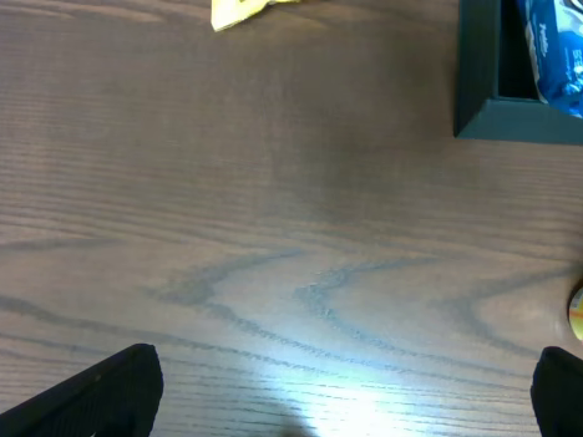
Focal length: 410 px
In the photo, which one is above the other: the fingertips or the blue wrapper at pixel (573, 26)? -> In the photo, the blue wrapper at pixel (573, 26) is above the fingertips.
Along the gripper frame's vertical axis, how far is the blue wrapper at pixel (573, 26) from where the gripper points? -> Move 0.073 metres up.
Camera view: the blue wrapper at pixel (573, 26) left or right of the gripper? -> Should be right.
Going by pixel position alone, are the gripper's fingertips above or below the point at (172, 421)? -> In the shot, the gripper's fingertips are above the point at (172, 421).
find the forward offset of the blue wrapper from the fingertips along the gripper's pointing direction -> About 0.169 metres.
